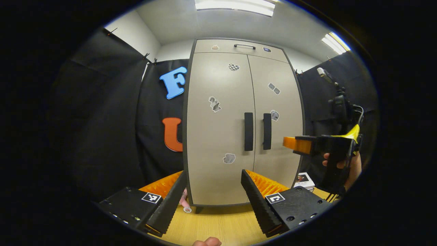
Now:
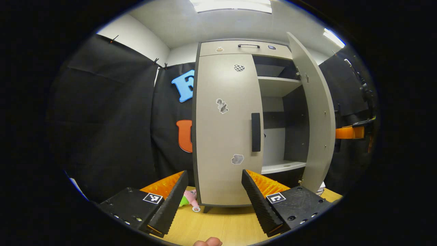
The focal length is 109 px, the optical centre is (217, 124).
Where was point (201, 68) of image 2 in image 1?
[195, 65]
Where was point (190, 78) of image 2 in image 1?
[179, 75]
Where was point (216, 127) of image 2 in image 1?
[208, 126]
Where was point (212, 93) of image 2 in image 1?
[205, 91]
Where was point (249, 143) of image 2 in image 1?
[241, 142]
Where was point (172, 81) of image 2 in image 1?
[161, 77]
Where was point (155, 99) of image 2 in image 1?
[141, 95]
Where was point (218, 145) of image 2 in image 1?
[209, 144]
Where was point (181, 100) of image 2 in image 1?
[168, 97]
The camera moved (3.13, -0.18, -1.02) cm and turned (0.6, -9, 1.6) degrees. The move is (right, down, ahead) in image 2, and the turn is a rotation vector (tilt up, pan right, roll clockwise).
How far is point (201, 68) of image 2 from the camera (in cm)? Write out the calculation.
Match in image 1: (195, 65)
Lens distortion: too large to triangulate
Depth by eye ≈ 41.0 cm
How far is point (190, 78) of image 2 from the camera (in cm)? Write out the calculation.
Match in image 1: (179, 75)
Lens distortion: too large to triangulate
Depth by eye ≈ 91.0 cm
